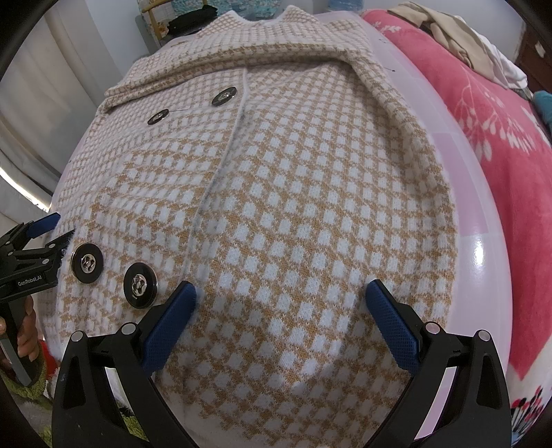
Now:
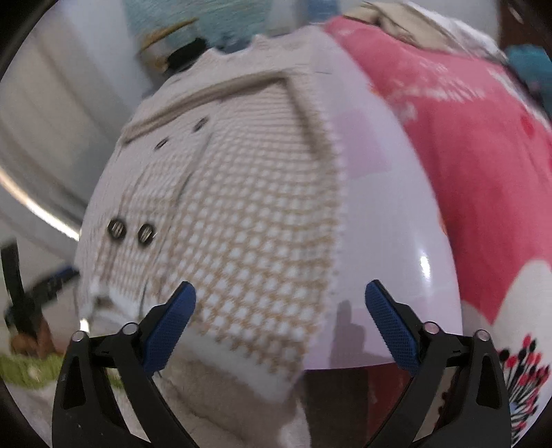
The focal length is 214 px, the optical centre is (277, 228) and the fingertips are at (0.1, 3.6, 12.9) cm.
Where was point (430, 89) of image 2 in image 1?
[503, 130]
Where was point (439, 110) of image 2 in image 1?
[514, 160]
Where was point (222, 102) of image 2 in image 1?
[252, 73]
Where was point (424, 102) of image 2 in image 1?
[500, 144]
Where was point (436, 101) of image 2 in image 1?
[510, 146]
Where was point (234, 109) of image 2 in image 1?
[273, 85]
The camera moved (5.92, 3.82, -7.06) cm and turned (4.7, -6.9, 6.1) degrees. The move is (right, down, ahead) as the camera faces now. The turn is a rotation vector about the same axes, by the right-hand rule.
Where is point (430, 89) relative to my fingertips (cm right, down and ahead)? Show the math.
Same point in image 1: (503, 130)
Lens distortion: too large to triangulate
Depth by eye ≈ 16.0 cm
Right of the camera ≈ 17.8 cm
Down from the camera ≈ -16.3 cm
From the fingertips = (right, down, depth) - fingertips = (17.8, -16.3, 16.0) - (0.1, 3.6, 12.9) = (17.7, -19.9, 3.1) cm
Between the fingers? no
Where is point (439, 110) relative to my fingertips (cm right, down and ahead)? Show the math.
Same point in image 1: (514, 160)
Lens distortion: too large to triangulate
Depth by eye ≈ 14.9 cm
Right of the camera ≈ 17.0 cm
Down from the camera ≈ -12.4 cm
From the fingertips = (right, down, depth) - fingertips = (17.0, -12.4, 14.9) - (0.1, 3.6, 12.9) = (16.9, -16.0, 2.0) cm
Between the fingers? no
